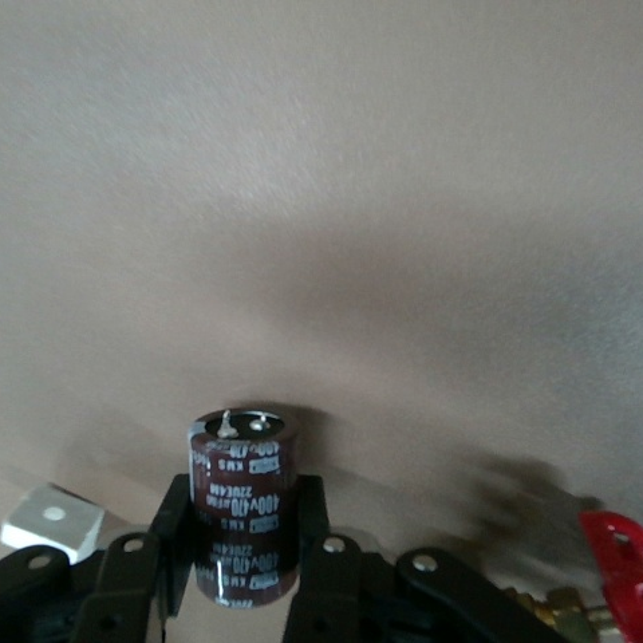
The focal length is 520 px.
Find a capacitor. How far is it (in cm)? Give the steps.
Position in the image: (240, 516)
Opposite edges: (241, 407), (246, 607)
Apparent size = sqrt((246 - 241)^2 + (607 - 407)^2) = 200 px
Actual size ≈ 5.4 cm
Distance = focal length * actual size / apparent size = 520 * 5.4 / 200 = 14.0 cm
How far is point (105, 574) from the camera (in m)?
0.105
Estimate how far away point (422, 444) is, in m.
0.158
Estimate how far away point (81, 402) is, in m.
0.175
